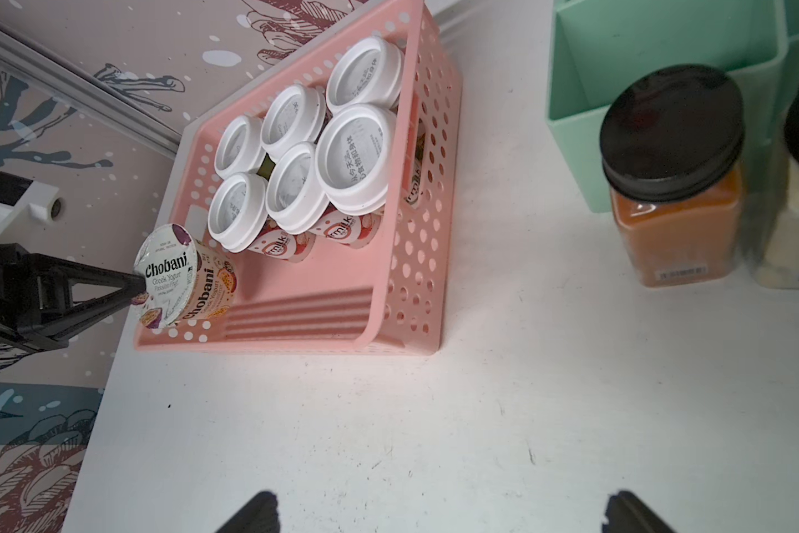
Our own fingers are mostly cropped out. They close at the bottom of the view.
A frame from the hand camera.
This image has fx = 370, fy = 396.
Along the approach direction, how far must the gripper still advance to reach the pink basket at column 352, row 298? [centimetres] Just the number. 23.9
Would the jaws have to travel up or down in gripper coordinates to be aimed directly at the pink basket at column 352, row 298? down
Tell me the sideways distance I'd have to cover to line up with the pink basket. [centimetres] left by 8.1
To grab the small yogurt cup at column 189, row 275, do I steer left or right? left
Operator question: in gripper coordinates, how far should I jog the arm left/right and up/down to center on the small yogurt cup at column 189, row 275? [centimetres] left by 24.5 and down by 5.7
